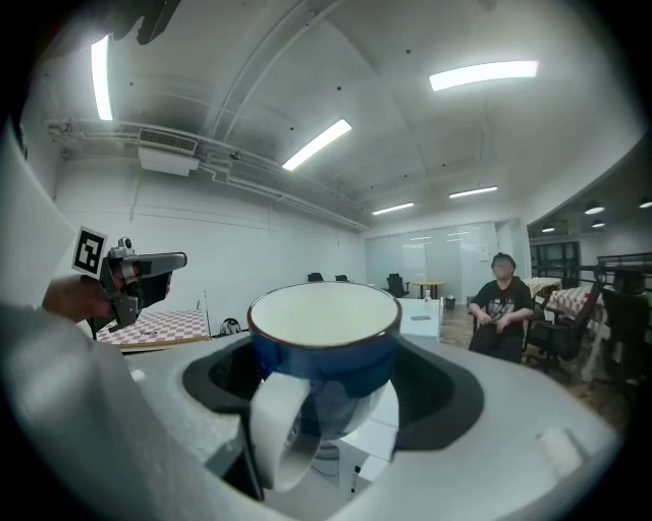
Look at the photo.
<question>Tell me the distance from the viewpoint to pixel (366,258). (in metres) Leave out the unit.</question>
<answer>6.305</answer>
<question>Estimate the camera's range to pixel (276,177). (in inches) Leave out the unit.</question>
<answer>131.6</answer>
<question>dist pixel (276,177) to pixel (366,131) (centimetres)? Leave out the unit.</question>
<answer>222.3</answer>
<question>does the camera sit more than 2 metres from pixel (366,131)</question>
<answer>Yes</answer>
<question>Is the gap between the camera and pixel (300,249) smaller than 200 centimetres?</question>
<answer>No</answer>
